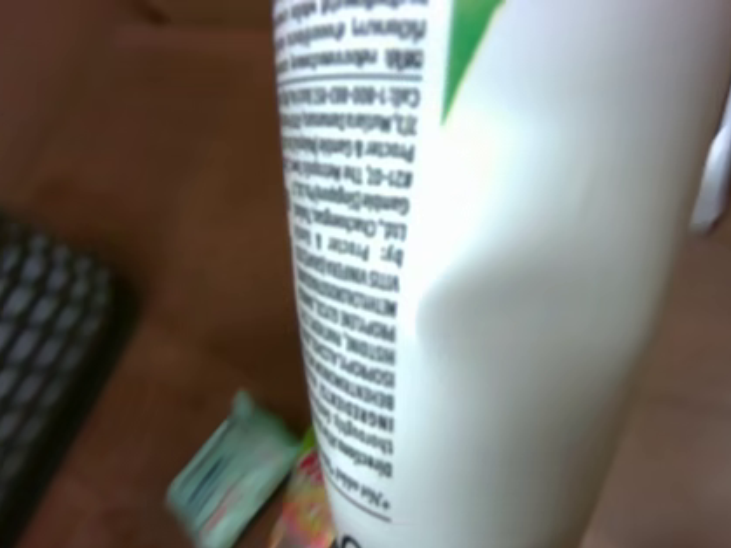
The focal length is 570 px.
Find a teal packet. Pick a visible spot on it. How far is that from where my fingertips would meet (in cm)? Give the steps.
Where the fingertips would meet: pixel (443, 519), depth ≈ 9.5 cm
Teal packet: pixel (231, 479), depth ≈ 43.2 cm
Ahead = object depth − fingertip depth = 43.2 − 9.5 = 33.7 cm
Right of the fingertips ≈ -16.4 cm
Down from the fingertips ≈ 9.3 cm
Distance = √(ahead² + right² + down²) = √(33.7² + (-16.4)² + 9.3²) = 38.6 cm
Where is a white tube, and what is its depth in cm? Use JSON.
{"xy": [498, 123], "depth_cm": 5.4}
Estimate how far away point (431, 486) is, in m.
0.063
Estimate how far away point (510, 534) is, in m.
0.065
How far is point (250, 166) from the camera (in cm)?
60.6
